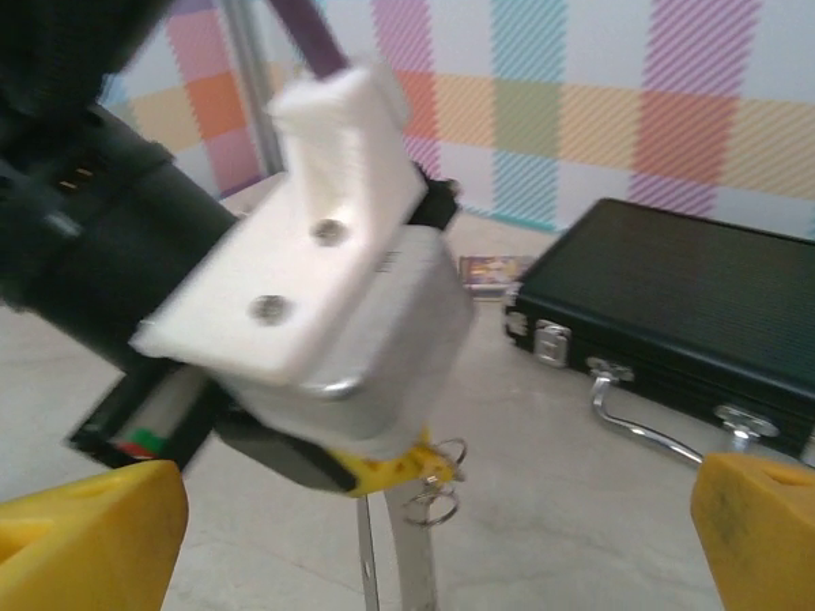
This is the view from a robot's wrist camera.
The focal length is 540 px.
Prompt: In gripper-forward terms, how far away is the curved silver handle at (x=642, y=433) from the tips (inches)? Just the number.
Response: 9

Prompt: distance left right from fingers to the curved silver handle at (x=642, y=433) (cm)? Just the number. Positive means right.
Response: 15

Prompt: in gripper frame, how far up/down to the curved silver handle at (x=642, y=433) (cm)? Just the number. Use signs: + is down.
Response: 19

